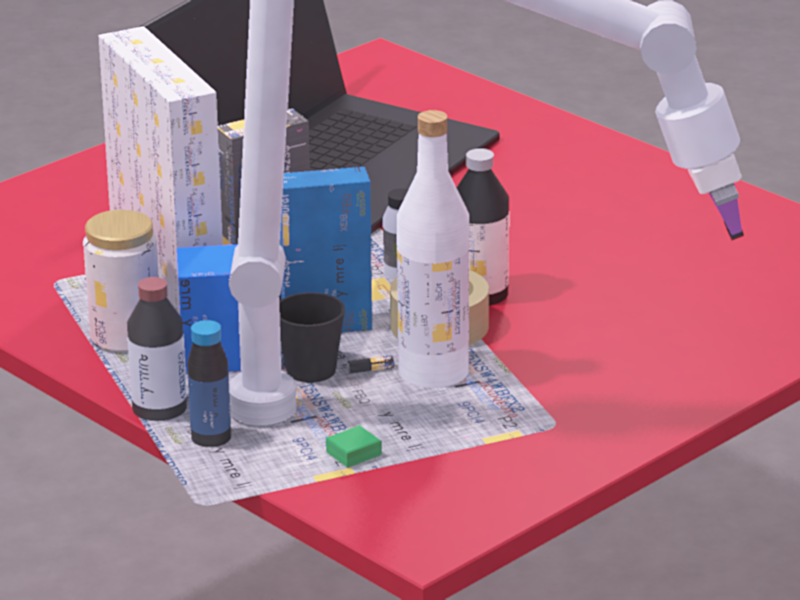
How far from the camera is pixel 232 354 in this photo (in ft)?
9.855

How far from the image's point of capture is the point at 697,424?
114.44 inches

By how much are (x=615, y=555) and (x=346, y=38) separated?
6.556ft

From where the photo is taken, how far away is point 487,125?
140.78 inches

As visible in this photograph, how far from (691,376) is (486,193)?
310 millimetres

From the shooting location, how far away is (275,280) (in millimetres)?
2832

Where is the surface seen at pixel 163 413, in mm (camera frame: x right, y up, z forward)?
(-248, -119, 2919)

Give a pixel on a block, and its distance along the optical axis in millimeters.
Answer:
(353, 446), 2835 millimeters

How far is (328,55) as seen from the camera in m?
3.606

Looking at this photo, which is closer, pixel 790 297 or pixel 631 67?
pixel 790 297

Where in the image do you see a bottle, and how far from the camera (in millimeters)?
(208, 386), 2840 millimeters

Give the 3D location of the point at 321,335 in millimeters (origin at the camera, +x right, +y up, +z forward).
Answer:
(-83, -38, 2956)

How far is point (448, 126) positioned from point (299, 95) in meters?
0.195

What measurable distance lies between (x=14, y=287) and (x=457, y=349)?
0.556m

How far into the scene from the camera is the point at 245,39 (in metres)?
3.463

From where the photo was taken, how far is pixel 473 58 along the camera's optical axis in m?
5.674

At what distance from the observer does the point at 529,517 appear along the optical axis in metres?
2.751

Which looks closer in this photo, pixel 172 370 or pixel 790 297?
pixel 172 370

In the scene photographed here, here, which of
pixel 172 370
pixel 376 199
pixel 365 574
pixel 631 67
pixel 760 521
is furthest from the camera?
pixel 631 67
